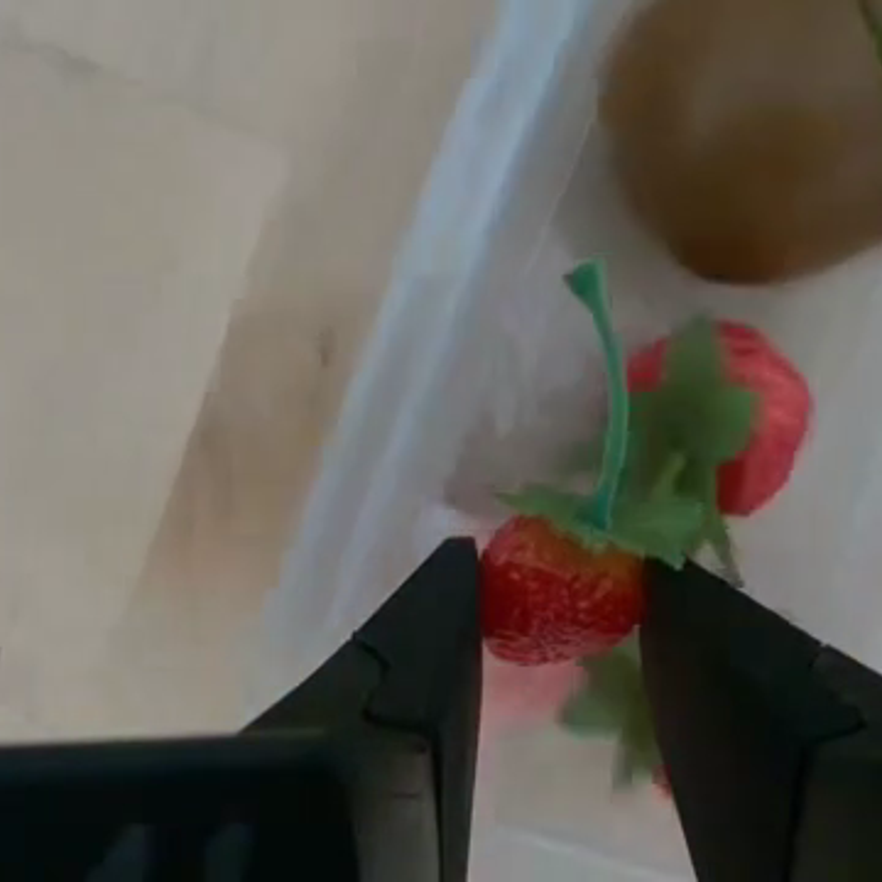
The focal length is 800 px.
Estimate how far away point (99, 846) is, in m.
0.036
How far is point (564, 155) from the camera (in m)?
0.140
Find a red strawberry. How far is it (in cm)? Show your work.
Location: (557, 589)
Edges: (562, 532), (562, 660)
Apparent size = 660 − 532 = 128 px
Actual size ≈ 1.6 cm
Depth = focal length × actual size / apparent size = 800 × 1.6 / 128 = 10.0 cm
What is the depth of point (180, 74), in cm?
12.8
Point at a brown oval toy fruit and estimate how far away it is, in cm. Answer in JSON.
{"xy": [753, 109], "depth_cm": 10.4}
